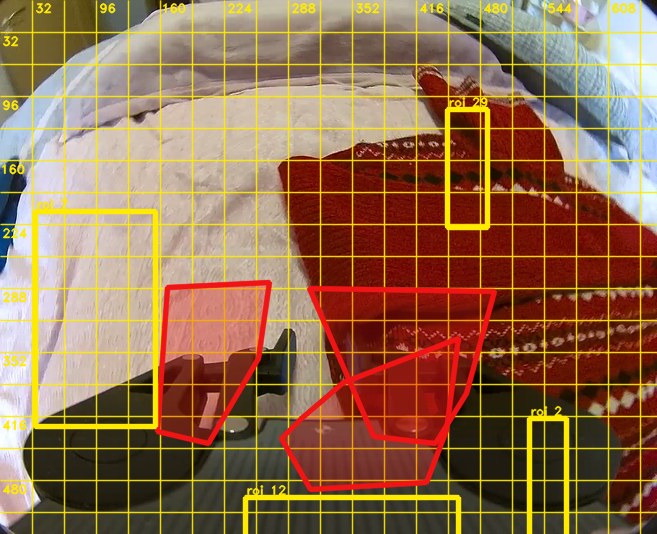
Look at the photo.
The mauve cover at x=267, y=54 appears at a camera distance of three hundred twenty-five millimetres.
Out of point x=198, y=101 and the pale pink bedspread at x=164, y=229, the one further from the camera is point x=198, y=101.
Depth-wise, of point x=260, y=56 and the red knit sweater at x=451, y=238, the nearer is the red knit sweater at x=451, y=238.
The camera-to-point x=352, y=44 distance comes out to three hundred forty-one millimetres.
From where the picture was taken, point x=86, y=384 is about one hundred forty-four millimetres away.
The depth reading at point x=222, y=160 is two hundred sixty-three millimetres.
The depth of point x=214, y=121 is two hundred ninety-seven millimetres.
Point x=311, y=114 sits three hundred five millimetres from the camera.
